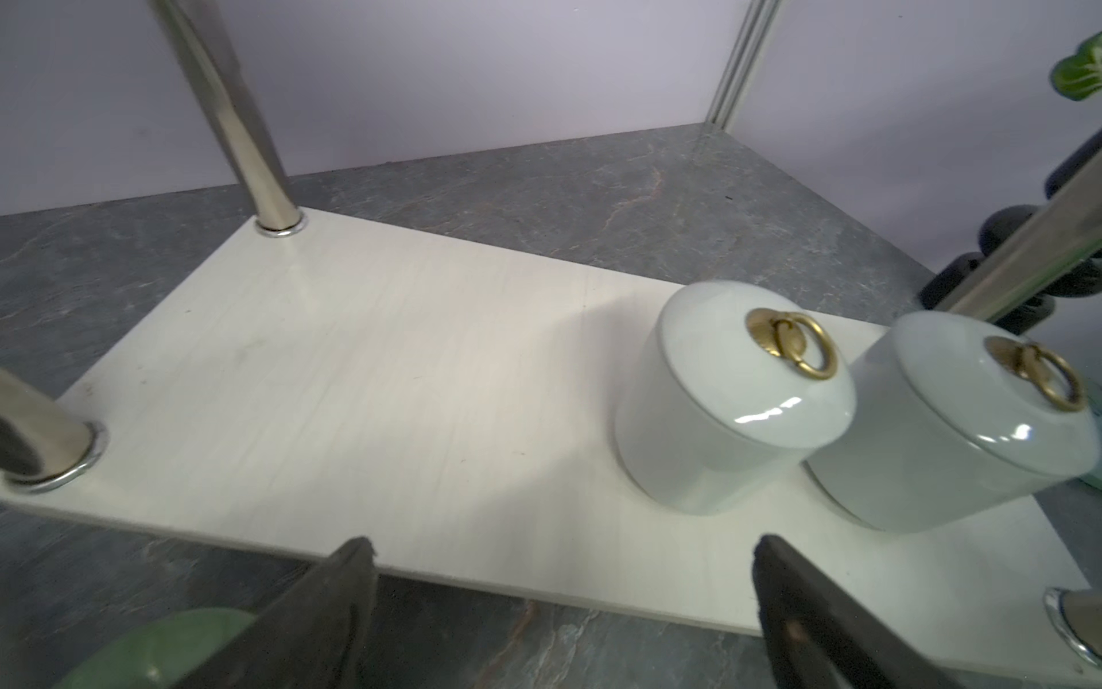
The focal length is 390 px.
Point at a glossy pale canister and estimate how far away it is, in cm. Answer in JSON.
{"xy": [736, 400], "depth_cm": 12.7}
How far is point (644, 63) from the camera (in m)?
0.569
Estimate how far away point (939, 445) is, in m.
0.151
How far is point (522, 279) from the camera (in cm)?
26.4
